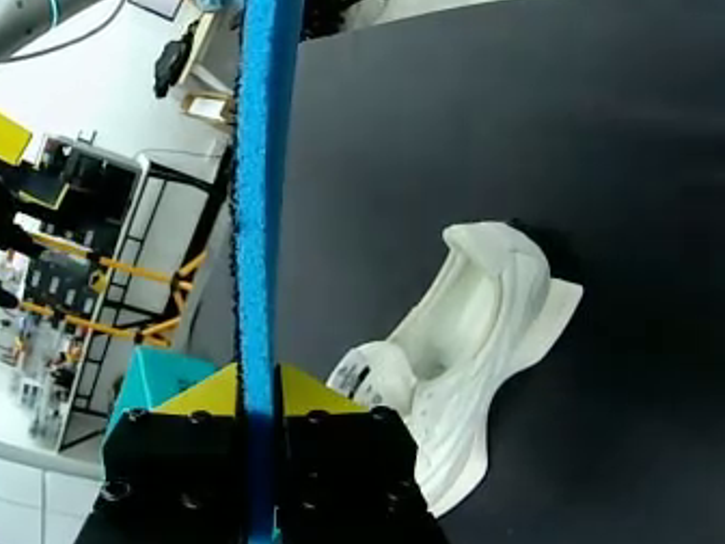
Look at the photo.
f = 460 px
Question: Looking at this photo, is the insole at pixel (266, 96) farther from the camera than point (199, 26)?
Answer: no

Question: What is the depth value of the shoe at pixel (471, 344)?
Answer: 33 centimetres

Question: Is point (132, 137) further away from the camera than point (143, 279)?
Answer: no

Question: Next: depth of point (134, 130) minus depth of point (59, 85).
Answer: 41 centimetres

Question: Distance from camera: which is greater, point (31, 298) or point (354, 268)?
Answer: point (31, 298)

